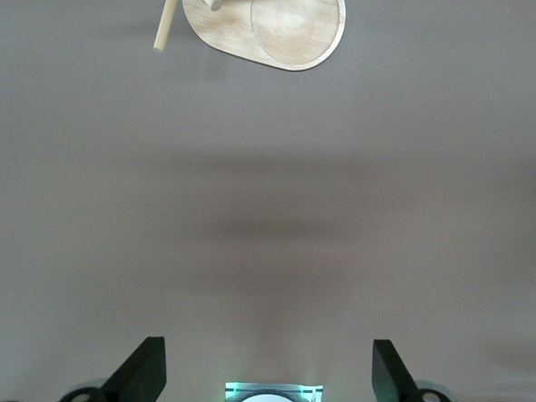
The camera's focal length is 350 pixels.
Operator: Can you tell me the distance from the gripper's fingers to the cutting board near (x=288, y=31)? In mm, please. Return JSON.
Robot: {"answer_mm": 440}
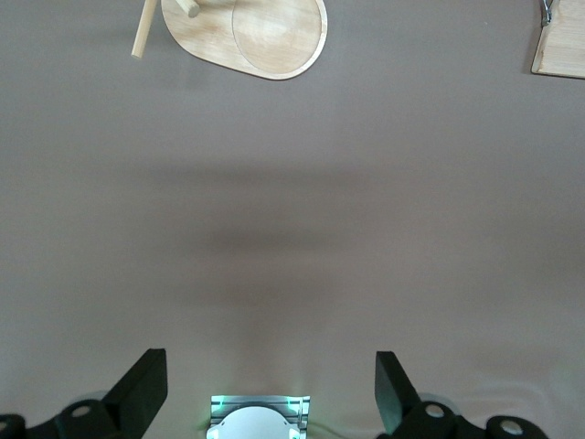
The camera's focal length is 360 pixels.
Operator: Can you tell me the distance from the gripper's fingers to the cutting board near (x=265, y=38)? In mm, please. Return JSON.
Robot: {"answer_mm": 443}
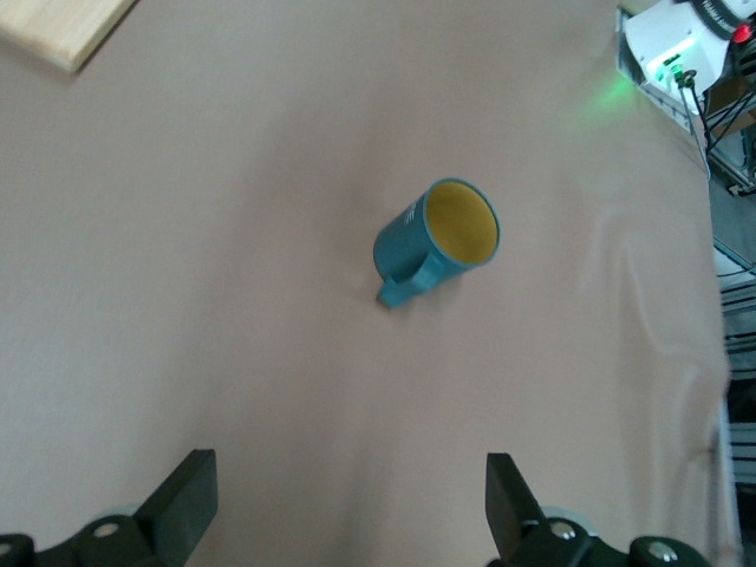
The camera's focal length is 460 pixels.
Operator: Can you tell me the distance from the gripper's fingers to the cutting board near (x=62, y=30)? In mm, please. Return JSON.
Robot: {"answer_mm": 398}
